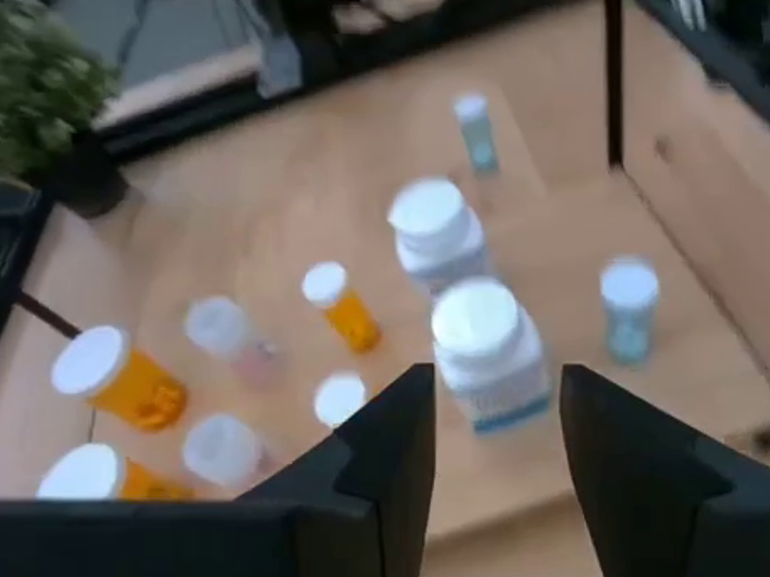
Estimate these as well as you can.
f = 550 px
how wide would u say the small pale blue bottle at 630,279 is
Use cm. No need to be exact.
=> 2 cm.
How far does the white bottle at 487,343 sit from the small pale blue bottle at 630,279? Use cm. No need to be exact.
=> 8 cm.
